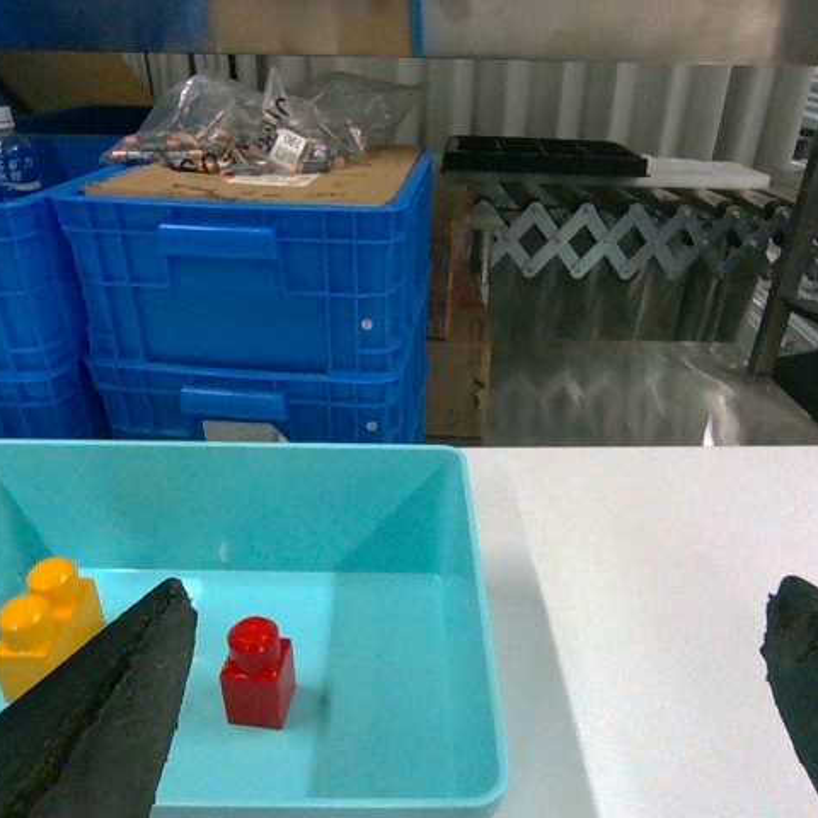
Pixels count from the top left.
<question>Quick one: gripper-relative move to the red block at (258,673), all three components in cm?</question>
<answer>8.9 cm to the left, 21.6 cm down and 16.3 cm forward, gripper frame.</answer>
<question>How much approach distance remains between the fingertips and the blue box at (476,561) in cm?</question>
<answer>Looks like 18.2 cm.</answer>
<question>Do you need to move left to be aligned with the blue box at (476,561)?</question>
<answer>no</answer>
